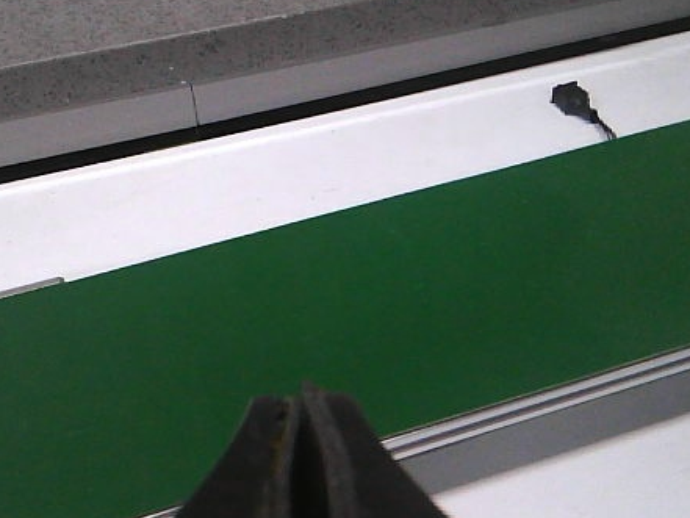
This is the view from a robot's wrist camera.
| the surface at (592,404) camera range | 15.4 inches |
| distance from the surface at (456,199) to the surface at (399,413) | 5.8 inches |
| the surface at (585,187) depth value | 18.1 inches |
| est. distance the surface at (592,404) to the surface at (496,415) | 2.3 inches |
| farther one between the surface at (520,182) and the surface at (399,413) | the surface at (520,182) |
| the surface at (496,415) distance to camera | 14.4 inches |
